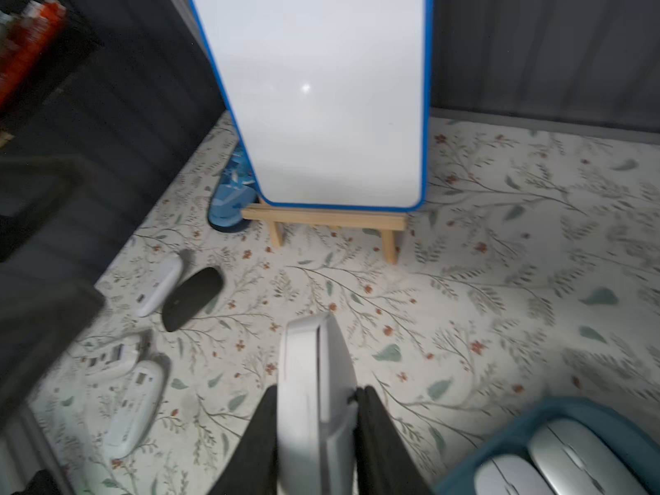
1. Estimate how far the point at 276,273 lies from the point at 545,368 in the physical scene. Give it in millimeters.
342 mm
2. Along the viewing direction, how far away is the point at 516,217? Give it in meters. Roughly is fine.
0.36 m
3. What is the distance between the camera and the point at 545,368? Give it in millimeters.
286 mm
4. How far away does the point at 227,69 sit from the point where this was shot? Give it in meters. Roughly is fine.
0.28 m
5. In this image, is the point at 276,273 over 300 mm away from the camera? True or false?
True
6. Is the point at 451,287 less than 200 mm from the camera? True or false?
False
